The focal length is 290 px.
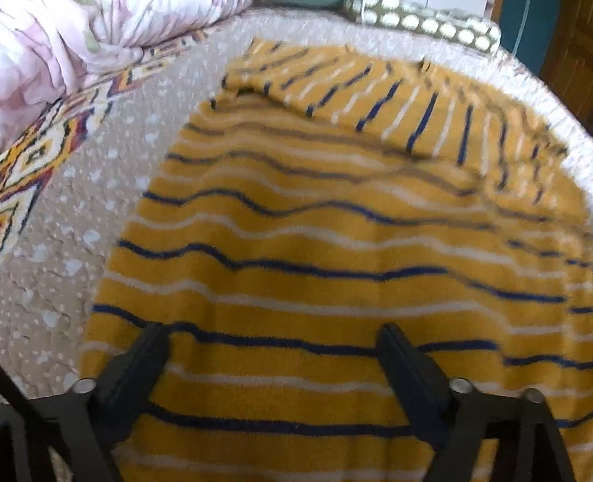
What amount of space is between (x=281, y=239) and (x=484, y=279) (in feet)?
0.39

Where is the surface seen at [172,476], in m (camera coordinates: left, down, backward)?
(0.044, 0.088, -0.074)

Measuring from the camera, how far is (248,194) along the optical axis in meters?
0.17

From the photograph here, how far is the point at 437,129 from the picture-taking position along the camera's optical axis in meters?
0.23

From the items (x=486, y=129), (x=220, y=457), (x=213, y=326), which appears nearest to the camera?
(x=220, y=457)

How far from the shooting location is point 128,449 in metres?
0.08

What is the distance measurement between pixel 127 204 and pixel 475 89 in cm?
43.0

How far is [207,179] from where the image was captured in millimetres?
179

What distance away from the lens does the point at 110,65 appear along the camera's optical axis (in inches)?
13.63

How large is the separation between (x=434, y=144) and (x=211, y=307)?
0.21 meters

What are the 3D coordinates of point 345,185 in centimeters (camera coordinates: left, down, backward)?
(-3.2, -3.6, -18.5)

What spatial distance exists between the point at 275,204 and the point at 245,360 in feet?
0.31

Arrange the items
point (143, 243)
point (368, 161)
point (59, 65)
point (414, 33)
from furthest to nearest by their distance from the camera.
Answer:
point (414, 33)
point (59, 65)
point (368, 161)
point (143, 243)

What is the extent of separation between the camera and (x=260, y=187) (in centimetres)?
17.8

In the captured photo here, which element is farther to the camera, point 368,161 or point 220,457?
point 368,161

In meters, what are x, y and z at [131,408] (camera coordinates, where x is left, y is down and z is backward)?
(0.048, 0.050, -0.066)

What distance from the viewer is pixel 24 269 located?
134 millimetres

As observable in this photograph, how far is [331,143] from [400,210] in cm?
7.8

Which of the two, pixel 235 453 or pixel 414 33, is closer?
pixel 235 453

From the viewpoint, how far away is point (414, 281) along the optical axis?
0.14m

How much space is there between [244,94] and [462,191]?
0.710 ft

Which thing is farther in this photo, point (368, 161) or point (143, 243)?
point (368, 161)

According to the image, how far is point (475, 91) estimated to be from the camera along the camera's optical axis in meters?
0.30
